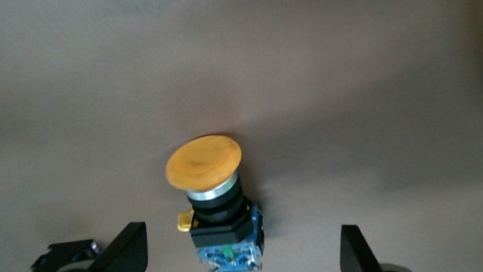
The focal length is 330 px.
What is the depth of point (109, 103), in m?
0.176
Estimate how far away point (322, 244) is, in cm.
21.7
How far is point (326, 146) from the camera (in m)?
0.184
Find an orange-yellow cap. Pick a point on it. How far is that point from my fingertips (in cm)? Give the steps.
Where the fingertips would meet: at (247, 232), depth ≈ 16.4 cm
Orange-yellow cap: at (205, 162), depth ≈ 16.4 cm
Forward = object depth - fingertip depth = 16.4 - 16.4 = 0.0 cm
Right of the fingertips ≈ -2.1 cm
Down from the fingertips ≈ -3.5 cm
Total distance = sqrt(forward^2 + right^2 + down^2) = sqrt(0.0^2 + (-2.1)^2 + (-3.5)^2) = 4.1 cm
